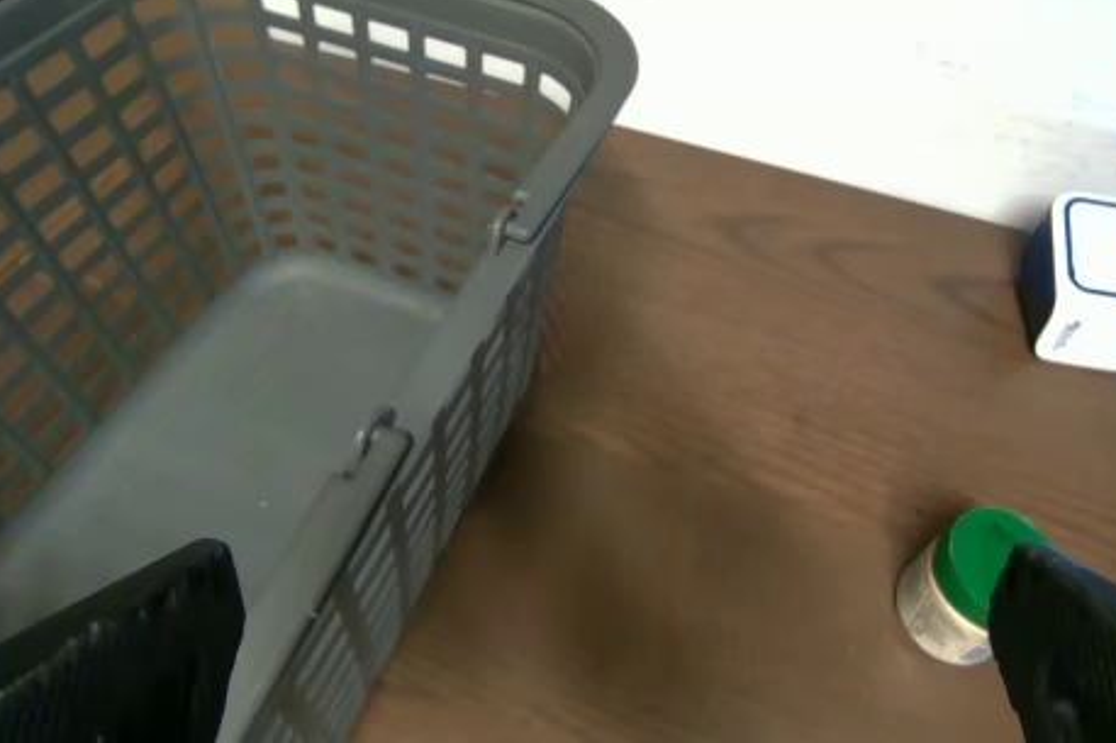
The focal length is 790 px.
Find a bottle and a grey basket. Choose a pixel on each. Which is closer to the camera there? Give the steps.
Bottle: pixel (949, 581), depth ≈ 44.1 cm
Grey basket: pixel (244, 123), depth ≈ 51.6 cm
Depths: 44.1 < 51.6
Answer: bottle
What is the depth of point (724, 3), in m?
0.67
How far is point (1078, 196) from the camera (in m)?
0.64
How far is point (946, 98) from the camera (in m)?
0.67
